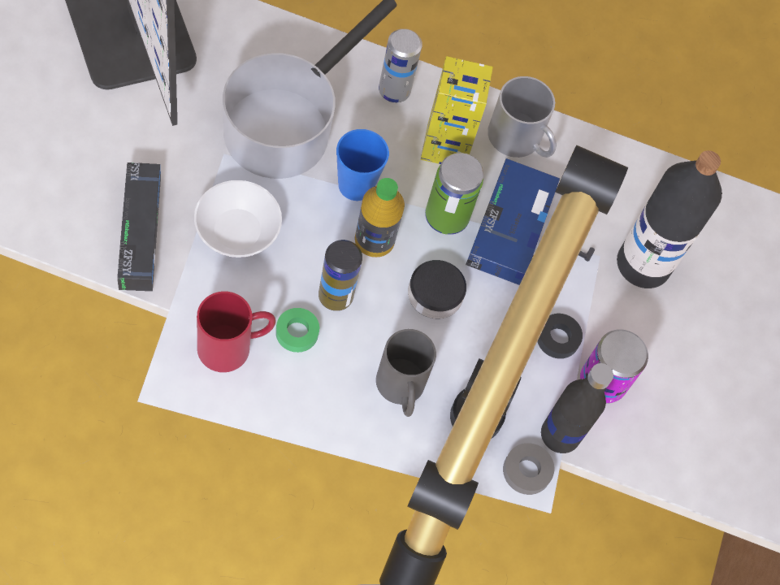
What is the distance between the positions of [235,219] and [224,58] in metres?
0.298

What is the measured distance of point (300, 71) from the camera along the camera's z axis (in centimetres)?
214.9

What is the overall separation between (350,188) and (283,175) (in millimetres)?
111

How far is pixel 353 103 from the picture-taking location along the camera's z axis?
2212 mm

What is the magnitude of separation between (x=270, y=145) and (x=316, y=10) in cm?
97.3

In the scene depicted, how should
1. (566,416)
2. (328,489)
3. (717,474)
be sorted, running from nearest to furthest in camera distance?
(566,416), (717,474), (328,489)

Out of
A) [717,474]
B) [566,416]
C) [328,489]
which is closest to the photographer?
[566,416]

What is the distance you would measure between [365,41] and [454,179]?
0.381 m

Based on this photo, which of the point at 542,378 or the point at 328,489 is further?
the point at 328,489

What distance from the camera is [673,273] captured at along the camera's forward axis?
214.9 centimetres

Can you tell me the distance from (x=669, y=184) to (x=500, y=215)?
29.0cm

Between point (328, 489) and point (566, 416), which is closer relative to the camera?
point (566, 416)

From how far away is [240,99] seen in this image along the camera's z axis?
2.180 m

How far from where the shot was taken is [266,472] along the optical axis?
8.454 feet

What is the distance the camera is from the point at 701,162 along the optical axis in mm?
1869

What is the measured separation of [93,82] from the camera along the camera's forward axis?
2.162 metres

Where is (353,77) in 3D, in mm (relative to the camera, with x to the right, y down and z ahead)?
(-60, -348, 2234)

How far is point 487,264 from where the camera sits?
2.086 metres

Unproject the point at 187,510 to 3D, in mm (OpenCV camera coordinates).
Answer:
(-371, 399, 2527)

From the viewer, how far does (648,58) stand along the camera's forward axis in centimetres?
310.2

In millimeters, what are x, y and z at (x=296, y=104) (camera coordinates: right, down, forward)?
(-148, -299, 2194)

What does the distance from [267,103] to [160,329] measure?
662 mm
